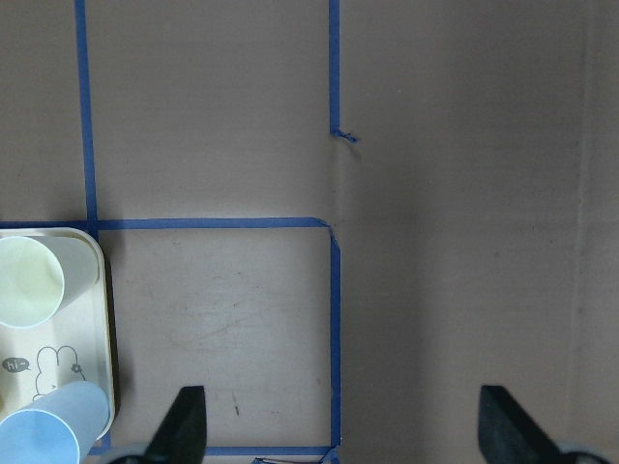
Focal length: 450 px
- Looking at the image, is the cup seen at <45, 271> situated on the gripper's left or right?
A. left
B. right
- A.
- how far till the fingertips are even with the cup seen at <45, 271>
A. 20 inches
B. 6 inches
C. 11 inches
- C.
